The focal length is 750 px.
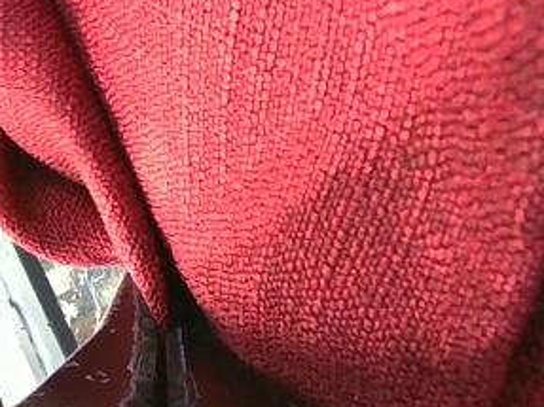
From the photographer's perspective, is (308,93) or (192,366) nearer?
(308,93)

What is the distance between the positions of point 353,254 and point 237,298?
2.1 cm

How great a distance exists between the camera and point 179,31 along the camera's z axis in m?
0.085

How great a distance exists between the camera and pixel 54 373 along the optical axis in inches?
3.50

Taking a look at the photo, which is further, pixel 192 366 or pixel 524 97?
pixel 192 366

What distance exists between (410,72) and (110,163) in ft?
0.181

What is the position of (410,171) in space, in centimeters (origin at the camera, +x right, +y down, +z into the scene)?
(1.2, -0.3, 6.9)

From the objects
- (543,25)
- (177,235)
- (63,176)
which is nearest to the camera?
(543,25)

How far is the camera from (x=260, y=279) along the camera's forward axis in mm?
88

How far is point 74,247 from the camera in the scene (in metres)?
0.120

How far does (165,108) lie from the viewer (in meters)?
0.093

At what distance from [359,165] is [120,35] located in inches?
1.60

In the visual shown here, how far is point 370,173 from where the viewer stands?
0.072 meters

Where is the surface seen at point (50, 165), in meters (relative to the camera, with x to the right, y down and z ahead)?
(-0.038, -0.006, 0.123)

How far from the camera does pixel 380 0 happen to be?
0.065 m

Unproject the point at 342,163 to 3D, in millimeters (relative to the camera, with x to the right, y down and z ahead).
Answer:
(7, -4, 74)

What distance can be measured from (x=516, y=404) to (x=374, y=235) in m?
0.022

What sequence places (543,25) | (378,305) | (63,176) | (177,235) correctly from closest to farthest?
(543,25) → (378,305) → (177,235) → (63,176)

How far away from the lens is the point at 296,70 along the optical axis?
0.075 metres

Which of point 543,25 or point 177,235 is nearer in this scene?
point 543,25

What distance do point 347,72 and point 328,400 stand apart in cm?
3.8

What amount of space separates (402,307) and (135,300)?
5.6 centimetres

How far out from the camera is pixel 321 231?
79mm
